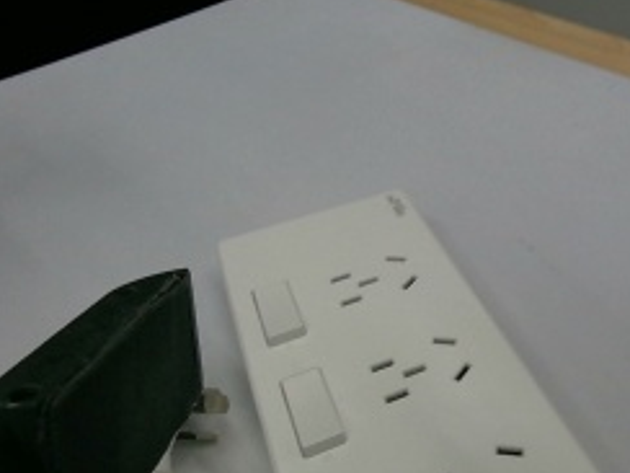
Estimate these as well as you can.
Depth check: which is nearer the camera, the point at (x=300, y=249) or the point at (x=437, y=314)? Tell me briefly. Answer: Closer: the point at (x=437, y=314)
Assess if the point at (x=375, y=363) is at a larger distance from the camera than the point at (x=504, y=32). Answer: no
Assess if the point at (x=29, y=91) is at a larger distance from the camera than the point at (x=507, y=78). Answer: yes
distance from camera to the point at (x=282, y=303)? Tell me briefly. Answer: Maybe 210 millimeters.
